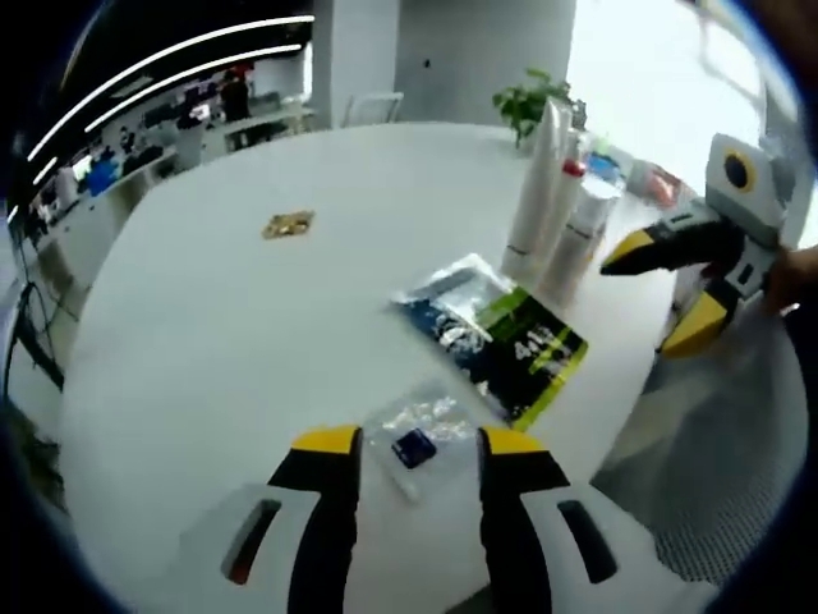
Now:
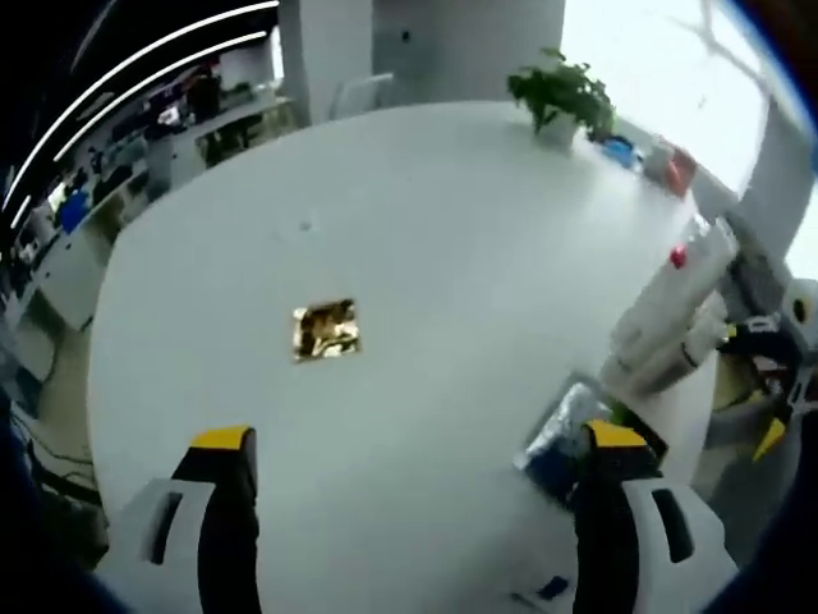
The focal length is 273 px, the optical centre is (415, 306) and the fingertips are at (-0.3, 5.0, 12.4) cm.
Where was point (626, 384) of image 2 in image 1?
[528, 275]
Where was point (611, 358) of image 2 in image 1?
[508, 249]
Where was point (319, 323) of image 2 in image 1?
[286, 220]
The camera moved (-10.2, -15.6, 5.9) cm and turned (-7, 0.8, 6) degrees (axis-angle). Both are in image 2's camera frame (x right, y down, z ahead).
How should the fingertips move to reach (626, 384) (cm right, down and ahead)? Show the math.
Same point in image 1: (528, 275)
Lens distortion: too large to triangulate
Estimated depth ≈ 20.9 cm
Right of the camera ≈ 21.8 cm
Down from the camera ≈ 8.1 cm
Offset = (right, down, depth) - fingertips = (21.8, 8.1, 20.9) - (-0.3, 5.0, 12.4) = (22.1, 3.1, 8.5) cm
Between the fingers? no
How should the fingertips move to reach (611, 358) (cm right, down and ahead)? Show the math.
Same point in image 1: (508, 249)
Lens distortion: too large to triangulate
Estimated depth ≈ 20.9 cm
Right of the camera ≈ 18.9 cm
Down from the camera ≈ 5.1 cm
Offset = (right, down, depth) - fingertips = (18.9, 5.1, 20.9) - (-0.3, 5.0, 12.4) = (19.2, 0.1, 8.5) cm
Between the fingers? no
